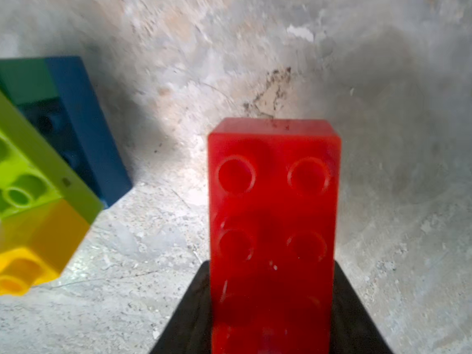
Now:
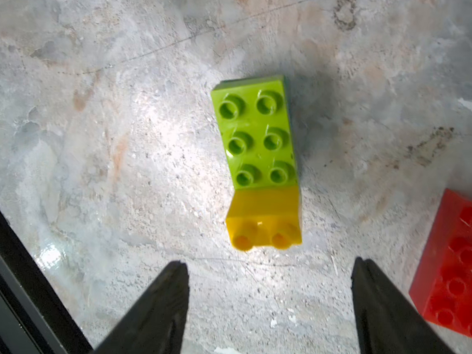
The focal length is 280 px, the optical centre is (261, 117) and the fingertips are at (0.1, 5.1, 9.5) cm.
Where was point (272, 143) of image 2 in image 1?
out of view
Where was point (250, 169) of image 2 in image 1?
out of view
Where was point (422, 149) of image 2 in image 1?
[261, 104]
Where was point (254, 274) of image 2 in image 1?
[119, 289]
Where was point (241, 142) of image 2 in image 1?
out of view
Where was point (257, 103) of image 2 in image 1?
out of view
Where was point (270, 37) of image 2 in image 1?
[40, 6]
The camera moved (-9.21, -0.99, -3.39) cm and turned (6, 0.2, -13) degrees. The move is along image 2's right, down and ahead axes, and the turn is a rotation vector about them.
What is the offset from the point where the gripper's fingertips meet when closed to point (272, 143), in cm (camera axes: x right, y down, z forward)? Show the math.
Same point in image 1: out of view, so can't triangulate
Depth ≈ 12.2 cm
Right of the camera = (x − centre x) × depth ÷ focal length = (272 − 261) × 12.2 ÷ 280 = 0.5 cm
Down from the camera = (y − centre y) × depth ÷ focal length = (143 − 117) × 12.2 ÷ 280 = 1.1 cm
Offset = (right, down, depth) − fingertips = (0.5, 1.1, 12.2) − (0.1, 5.1, 9.5) = (0.4, -4.0, 2.7) cm
Between the fingers? no
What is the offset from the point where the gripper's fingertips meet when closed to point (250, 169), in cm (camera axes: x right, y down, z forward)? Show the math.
Same point in image 1: out of view, so can't triangulate
Depth ≈ 12.7 cm
Right of the camera ≈ -0.5 cm
Down from the camera ≈ 2.2 cm
Offset = (right, down, depth) − fingertips = (-0.5, 2.2, 12.7) − (0.1, 5.1, 9.5) = (-0.6, -2.9, 3.2) cm
Between the fingers? no
